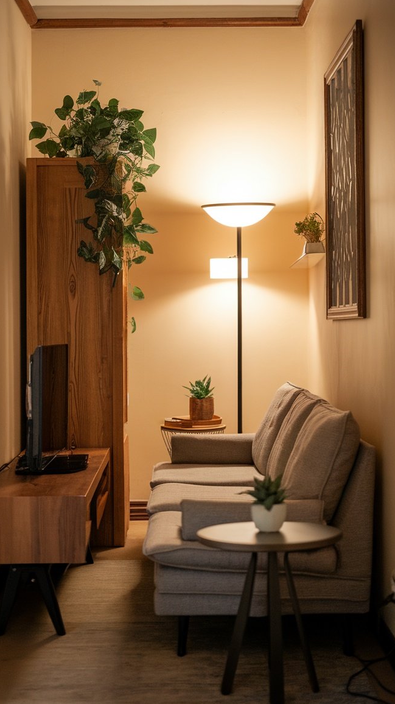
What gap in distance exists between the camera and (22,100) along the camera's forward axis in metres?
4.79

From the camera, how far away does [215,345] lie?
536 centimetres

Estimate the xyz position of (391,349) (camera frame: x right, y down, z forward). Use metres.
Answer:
(0.74, -0.01, 3.02)

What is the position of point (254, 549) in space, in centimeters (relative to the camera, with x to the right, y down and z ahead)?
(18, 62, 251)

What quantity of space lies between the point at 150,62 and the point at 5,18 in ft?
3.87

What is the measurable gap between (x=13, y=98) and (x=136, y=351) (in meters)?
1.79

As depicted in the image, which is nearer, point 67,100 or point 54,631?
point 54,631

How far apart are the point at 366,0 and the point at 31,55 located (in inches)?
101

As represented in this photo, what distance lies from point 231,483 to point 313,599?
1.10 m

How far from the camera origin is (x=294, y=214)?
17.5ft

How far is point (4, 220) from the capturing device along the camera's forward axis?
415cm

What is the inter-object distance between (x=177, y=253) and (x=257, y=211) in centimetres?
73

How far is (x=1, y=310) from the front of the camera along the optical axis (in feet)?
13.3

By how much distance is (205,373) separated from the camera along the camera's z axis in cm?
536

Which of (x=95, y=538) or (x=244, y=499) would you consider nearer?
(x=244, y=499)

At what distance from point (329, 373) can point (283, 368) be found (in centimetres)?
90

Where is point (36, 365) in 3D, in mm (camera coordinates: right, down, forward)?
(-705, 57, 3470)

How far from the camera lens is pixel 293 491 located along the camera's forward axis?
3113 millimetres

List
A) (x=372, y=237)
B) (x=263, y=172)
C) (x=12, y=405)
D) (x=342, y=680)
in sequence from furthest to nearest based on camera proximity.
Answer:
(x=263, y=172) > (x=12, y=405) > (x=372, y=237) > (x=342, y=680)

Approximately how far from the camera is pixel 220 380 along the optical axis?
5.36 metres

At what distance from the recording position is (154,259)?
5.32 meters

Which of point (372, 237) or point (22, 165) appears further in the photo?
point (22, 165)

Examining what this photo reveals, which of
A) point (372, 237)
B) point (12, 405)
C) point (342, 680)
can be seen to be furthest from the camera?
point (12, 405)
